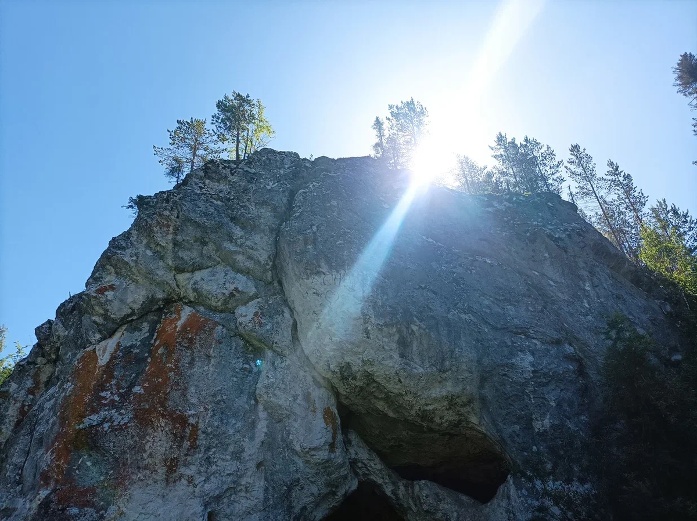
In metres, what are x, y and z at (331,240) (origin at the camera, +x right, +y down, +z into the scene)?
(-0.53, -0.64, 12.45)

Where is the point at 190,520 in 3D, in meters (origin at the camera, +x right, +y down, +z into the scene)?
(-3.70, 6.09, 9.15)

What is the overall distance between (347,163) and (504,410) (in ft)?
34.1

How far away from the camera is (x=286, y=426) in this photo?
10773 mm

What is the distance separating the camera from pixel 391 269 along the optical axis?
481 inches

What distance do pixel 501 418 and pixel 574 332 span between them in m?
3.84

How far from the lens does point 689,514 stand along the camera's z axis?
8.20 metres

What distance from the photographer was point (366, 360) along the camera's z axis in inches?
434

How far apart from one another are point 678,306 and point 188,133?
1030 inches

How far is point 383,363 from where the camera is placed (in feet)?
35.9

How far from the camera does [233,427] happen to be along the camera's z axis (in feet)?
34.1

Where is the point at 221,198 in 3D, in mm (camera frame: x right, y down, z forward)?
(-4503, -2205, 13812)

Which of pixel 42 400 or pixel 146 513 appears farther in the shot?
pixel 42 400

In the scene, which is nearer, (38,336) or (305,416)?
(305,416)

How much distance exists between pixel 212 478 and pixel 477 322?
8.27m

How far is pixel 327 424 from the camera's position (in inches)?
438

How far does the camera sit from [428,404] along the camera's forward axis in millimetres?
11047

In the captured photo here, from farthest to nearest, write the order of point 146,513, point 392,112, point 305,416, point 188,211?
1. point 392,112
2. point 188,211
3. point 305,416
4. point 146,513

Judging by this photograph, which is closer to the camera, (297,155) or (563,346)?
(563,346)

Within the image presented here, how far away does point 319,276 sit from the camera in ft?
38.5

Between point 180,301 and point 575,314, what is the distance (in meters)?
12.6

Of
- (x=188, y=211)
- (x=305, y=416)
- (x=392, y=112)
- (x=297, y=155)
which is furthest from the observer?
(x=392, y=112)

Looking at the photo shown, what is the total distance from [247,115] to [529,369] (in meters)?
23.1
